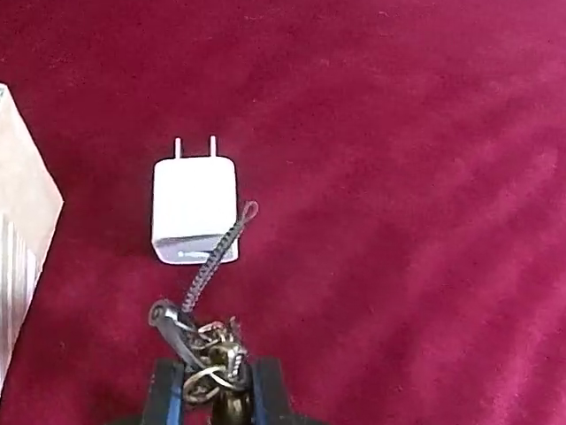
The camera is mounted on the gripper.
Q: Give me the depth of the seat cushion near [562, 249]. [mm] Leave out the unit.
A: 182
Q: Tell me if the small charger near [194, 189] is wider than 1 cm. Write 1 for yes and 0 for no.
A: 1
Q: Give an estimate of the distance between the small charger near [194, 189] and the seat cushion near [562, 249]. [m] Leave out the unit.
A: 0.146
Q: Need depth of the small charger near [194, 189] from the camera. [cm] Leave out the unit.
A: 17.5
